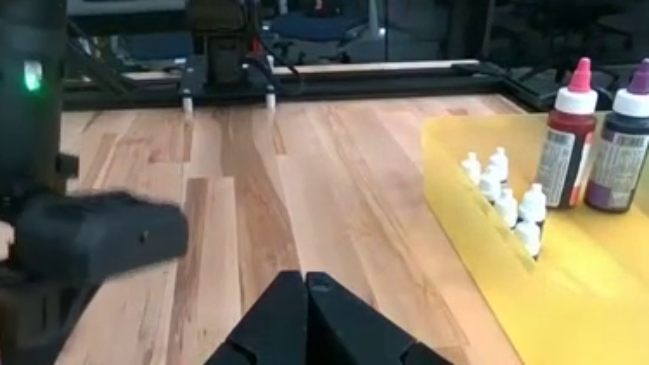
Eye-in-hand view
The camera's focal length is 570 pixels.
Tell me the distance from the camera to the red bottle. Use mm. 438 mm.
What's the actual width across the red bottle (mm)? 36 mm.
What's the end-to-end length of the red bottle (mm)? 119 mm.
